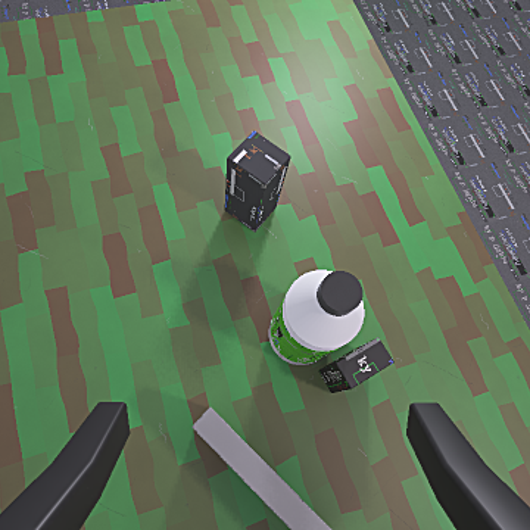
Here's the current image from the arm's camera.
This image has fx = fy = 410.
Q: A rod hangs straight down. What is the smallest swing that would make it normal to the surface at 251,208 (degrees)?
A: 90°
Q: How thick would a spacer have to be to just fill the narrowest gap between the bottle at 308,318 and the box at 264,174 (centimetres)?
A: 9.1 cm
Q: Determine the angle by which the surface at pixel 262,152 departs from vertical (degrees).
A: 90°
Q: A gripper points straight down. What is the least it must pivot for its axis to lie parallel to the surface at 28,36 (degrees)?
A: 90°
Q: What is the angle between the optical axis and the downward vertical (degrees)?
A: 21°
